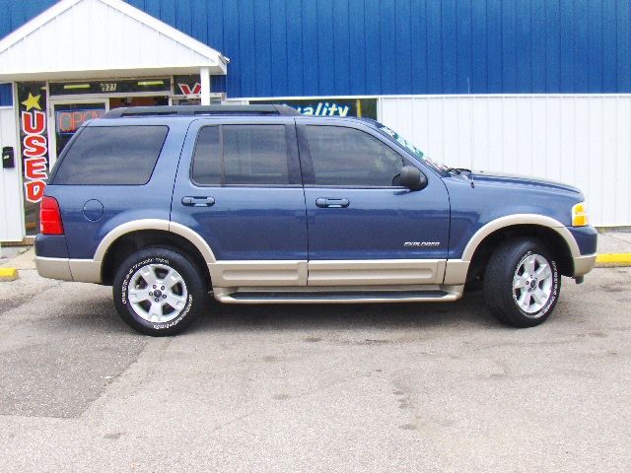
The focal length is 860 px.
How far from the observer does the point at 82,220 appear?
23.9ft

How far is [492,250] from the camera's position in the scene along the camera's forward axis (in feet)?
25.0

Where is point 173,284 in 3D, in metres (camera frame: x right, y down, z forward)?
(-1.22, 0.41, 7.32)

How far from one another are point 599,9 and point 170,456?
34.9ft

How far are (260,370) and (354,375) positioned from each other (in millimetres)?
720

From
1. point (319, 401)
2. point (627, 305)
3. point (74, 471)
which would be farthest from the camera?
point (627, 305)

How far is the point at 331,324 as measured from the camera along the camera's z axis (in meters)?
7.80

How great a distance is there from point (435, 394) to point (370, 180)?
7.54ft

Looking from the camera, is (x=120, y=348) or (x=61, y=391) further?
(x=120, y=348)

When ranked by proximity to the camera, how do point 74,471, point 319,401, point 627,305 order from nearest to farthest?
point 74,471, point 319,401, point 627,305

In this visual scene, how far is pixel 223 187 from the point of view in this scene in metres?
7.32

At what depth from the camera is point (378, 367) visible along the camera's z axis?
6.37 meters

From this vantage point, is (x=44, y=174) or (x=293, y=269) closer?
(x=293, y=269)

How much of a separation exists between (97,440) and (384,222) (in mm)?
3217

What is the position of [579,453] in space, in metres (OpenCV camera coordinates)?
(1.42, 1.17, 4.62)

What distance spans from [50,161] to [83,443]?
28.3 ft

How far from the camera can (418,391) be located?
5.75 m

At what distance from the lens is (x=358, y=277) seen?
23.9ft

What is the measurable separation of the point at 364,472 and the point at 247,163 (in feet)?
11.9

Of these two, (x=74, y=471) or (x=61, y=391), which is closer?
(x=74, y=471)

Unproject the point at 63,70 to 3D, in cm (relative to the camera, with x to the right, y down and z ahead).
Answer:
(-341, -225, 1158)

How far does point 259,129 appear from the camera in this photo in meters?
7.50

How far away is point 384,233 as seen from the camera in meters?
7.25
